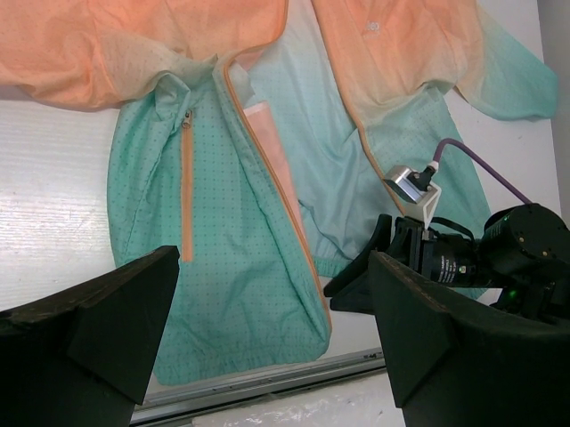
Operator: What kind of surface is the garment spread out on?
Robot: It is lying on a flat, whitish surface.
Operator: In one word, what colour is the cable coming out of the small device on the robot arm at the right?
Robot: Purple
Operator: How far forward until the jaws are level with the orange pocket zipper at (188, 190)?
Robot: 15.9 centimeters
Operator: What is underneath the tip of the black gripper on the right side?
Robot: Part of the garment and the pale surface are underneath it.
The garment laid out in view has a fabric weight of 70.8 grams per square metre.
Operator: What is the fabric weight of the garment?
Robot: 70.8 grams per square metre
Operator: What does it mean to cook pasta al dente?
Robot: Cooked but still firm to the bite
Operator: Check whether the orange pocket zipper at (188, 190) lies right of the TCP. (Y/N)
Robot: N
